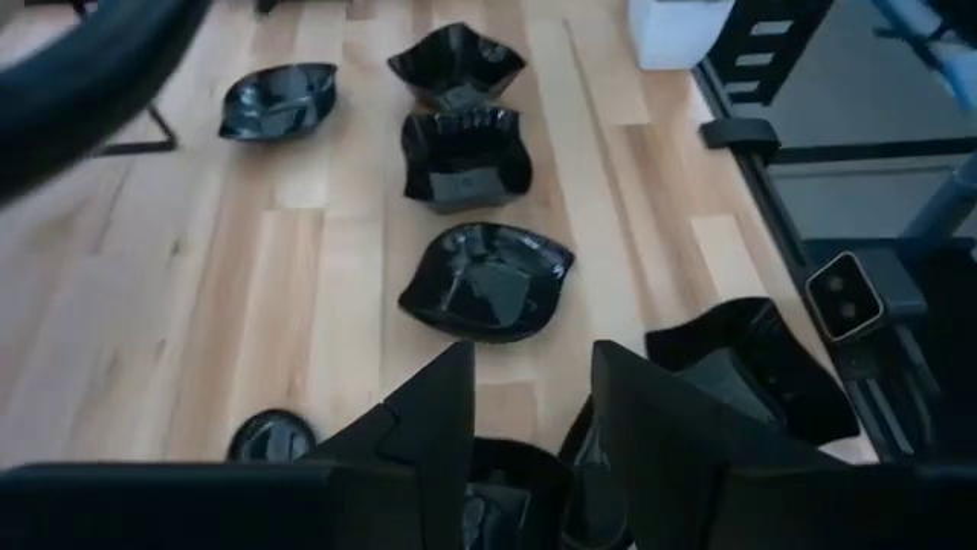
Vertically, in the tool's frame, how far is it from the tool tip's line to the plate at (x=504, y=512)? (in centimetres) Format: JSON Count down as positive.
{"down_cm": 14.0}
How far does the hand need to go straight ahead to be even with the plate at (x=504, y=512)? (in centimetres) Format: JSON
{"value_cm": 9.7}
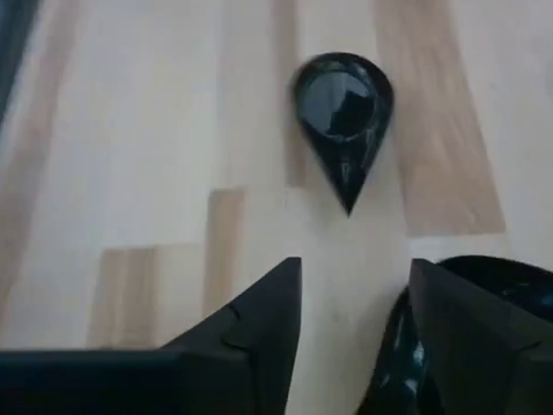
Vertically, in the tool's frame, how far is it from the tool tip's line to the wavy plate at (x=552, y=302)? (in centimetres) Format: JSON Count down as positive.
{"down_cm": 1.7}
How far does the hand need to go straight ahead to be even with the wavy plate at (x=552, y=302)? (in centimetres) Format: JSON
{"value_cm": 1.0}
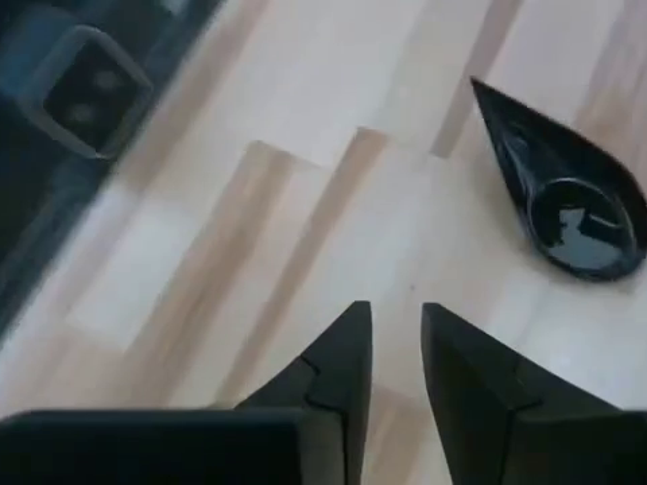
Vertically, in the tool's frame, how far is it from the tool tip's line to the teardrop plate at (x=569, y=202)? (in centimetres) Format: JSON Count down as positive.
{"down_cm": -1.0}
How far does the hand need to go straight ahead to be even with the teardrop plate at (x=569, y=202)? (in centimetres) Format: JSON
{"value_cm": 7.6}
